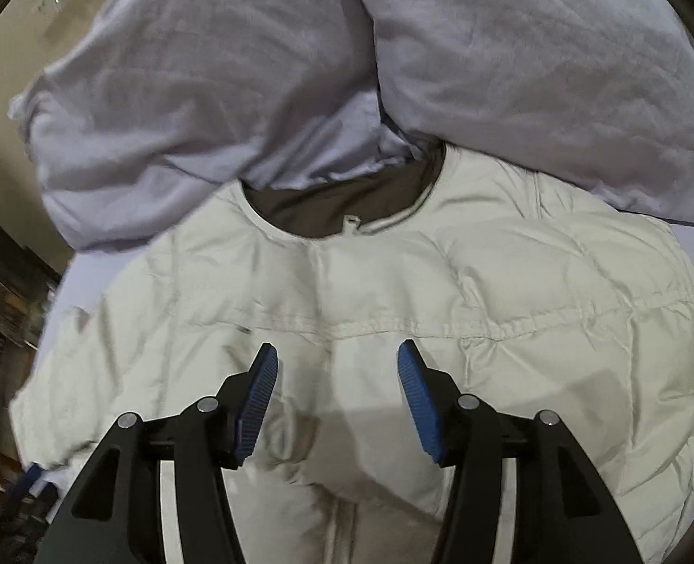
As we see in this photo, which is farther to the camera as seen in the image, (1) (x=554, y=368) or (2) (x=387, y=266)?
(2) (x=387, y=266)

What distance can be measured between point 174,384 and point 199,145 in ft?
0.76

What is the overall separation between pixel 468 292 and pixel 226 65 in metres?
0.27

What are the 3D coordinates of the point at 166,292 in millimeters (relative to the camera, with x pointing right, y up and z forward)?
(-177, -12, 243)

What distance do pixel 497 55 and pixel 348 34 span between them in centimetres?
13.5

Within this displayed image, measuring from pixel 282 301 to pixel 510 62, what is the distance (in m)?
0.26

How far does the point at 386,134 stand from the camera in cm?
25.8

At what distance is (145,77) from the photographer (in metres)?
0.17

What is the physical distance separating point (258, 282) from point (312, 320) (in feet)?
0.19

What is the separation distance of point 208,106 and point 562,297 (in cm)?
33.7

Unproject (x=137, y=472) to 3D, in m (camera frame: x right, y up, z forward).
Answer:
(-0.053, -0.050, 0.046)

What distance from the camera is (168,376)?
199mm

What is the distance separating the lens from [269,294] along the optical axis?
21.7cm

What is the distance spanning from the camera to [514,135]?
0.624 feet

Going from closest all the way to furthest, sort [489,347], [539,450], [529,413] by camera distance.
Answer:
[539,450] → [529,413] → [489,347]

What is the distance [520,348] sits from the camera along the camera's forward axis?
0.15 meters

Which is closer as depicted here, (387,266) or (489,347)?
(489,347)

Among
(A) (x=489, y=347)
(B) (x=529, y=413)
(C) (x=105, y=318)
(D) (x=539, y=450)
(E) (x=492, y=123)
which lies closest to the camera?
(D) (x=539, y=450)

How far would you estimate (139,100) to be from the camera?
190mm

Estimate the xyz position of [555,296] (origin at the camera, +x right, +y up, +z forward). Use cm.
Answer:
(15.0, -1.1, 16.6)

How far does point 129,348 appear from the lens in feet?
0.70

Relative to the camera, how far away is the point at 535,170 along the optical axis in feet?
0.69
